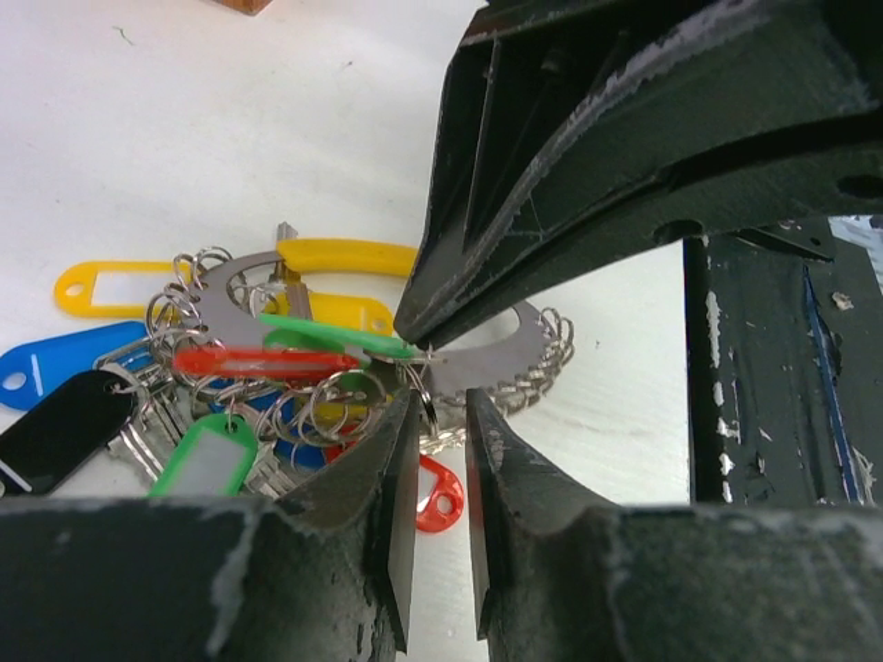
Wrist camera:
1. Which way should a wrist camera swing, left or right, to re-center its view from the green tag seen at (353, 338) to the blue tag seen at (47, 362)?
left
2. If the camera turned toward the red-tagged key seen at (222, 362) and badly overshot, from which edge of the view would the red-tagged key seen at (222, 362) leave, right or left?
right
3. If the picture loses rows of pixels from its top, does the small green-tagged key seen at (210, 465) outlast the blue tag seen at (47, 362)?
yes
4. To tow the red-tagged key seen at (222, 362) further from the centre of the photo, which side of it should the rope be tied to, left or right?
left
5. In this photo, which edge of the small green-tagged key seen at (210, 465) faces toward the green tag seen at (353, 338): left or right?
right
